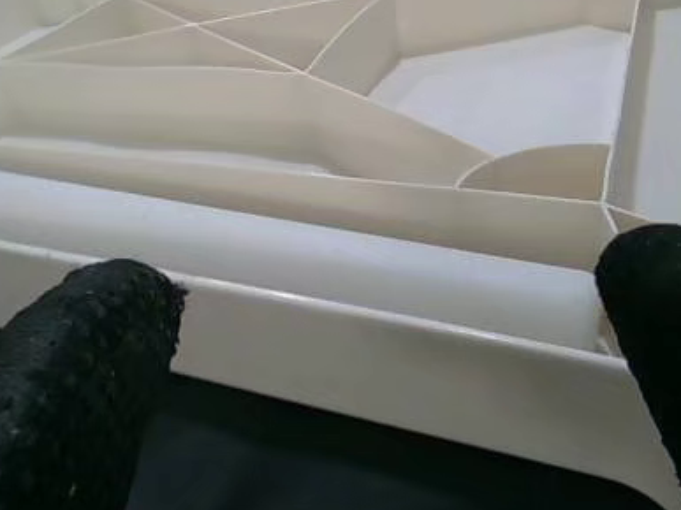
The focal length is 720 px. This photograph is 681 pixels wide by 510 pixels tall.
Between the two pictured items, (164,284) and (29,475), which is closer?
(29,475)

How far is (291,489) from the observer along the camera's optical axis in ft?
0.53

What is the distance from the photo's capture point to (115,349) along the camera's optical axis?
0.08 m

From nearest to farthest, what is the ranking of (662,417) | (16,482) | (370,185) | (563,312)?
1. (16,482)
2. (662,417)
3. (563,312)
4. (370,185)

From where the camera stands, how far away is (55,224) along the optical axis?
0.18 metres

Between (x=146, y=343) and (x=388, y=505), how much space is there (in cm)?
8.3

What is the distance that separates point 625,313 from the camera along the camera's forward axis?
0.09m

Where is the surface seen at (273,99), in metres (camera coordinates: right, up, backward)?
(-0.021, 0.051, -0.233)

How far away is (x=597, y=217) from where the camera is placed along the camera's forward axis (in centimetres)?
15.2

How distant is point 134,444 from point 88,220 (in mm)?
105

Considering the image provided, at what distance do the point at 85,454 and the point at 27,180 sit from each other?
15.0 centimetres

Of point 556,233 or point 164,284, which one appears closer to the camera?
point 164,284

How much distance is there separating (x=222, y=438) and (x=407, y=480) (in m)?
0.05

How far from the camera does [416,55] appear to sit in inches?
12.07

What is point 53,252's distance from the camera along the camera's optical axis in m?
0.16

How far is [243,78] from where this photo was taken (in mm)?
234

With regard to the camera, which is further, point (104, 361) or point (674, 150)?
point (674, 150)

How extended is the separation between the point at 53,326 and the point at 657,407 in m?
0.07

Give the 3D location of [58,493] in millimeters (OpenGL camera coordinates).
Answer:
(-25, -22, -67)

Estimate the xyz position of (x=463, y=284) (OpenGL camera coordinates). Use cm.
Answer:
(2.4, -0.5, -14.0)

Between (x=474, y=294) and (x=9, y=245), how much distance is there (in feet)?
0.35

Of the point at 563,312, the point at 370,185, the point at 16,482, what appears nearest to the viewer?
the point at 16,482

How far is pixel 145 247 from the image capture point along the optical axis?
16.8 centimetres
